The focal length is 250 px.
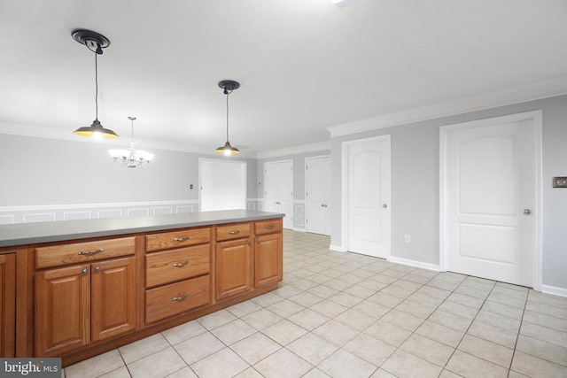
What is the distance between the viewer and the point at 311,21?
178 centimetres

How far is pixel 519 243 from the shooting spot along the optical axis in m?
3.07

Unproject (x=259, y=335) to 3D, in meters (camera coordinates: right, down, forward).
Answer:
(-0.20, 1.19, 2.04)

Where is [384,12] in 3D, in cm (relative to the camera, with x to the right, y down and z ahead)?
(68, -119, 170)

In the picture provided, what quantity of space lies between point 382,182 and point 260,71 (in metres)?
2.76

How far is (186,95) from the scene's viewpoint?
3168 mm

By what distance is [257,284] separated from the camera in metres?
2.72

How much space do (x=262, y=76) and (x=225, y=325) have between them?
96.4 inches

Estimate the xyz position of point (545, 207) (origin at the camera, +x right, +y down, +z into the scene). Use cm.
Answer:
(299, 21, 287)

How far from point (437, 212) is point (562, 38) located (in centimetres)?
223

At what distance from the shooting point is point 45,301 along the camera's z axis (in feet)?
5.10

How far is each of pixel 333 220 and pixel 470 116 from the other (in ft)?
8.85

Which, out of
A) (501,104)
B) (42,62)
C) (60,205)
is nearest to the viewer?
(42,62)

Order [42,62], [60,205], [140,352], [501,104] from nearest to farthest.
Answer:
[140,352] → [42,62] → [501,104] → [60,205]

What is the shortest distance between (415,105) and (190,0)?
3183 mm

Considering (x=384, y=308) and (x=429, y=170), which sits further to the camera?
(x=429, y=170)

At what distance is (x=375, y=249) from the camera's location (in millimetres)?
4355

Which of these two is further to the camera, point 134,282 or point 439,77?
point 439,77

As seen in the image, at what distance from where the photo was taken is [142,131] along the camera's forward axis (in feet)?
16.9

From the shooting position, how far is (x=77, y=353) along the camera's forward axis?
5.63 ft

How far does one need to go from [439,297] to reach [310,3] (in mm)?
3070

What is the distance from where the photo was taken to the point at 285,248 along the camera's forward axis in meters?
5.12

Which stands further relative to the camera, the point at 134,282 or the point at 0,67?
the point at 0,67
